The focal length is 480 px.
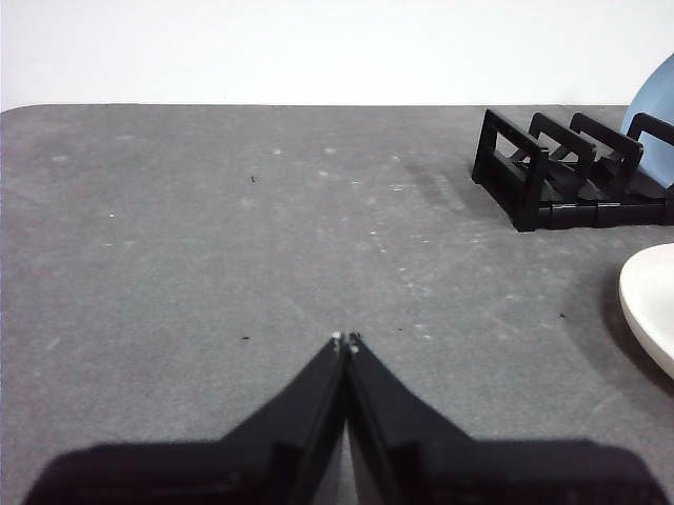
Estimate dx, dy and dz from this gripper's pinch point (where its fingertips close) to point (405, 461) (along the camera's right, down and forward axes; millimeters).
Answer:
(8, 0, -71)

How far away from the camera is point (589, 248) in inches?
16.32

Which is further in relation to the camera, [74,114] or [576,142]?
[74,114]

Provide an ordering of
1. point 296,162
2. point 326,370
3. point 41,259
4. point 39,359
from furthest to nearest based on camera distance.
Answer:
point 296,162 → point 41,259 → point 39,359 → point 326,370

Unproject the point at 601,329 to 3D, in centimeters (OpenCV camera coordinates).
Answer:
(17.4, 5.2, 32.6)

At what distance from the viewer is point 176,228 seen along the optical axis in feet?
1.34

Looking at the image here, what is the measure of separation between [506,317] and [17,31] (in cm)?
70.8

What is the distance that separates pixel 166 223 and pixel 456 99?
54.7 centimetres

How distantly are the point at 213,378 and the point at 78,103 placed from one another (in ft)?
1.93

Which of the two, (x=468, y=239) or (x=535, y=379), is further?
(x=468, y=239)

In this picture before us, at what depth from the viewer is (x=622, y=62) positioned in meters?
0.79

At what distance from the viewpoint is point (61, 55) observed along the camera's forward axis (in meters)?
0.65

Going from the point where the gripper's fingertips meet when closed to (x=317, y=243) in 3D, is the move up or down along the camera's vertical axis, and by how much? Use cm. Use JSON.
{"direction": "up", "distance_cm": 3.5}

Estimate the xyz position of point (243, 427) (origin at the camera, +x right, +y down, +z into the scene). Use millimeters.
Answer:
(-17, 30, 83)

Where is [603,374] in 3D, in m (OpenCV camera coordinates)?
(0.157, 0.073, 0.291)

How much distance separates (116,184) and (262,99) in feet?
1.06

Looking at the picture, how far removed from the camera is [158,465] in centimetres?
5.4

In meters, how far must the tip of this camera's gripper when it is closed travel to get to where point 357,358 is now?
0.02

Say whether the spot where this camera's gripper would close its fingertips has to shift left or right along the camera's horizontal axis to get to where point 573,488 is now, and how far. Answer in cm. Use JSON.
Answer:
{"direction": "right", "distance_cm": 2.5}

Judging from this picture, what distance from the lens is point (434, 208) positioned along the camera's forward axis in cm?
46.5

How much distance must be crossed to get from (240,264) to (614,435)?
266 mm

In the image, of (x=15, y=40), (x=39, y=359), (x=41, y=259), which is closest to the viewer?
(x=39, y=359)

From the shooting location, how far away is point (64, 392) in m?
0.26

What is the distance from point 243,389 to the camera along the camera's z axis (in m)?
0.27

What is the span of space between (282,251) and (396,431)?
31.4 cm

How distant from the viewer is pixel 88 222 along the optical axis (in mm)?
409

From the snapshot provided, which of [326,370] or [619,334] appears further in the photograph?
[619,334]
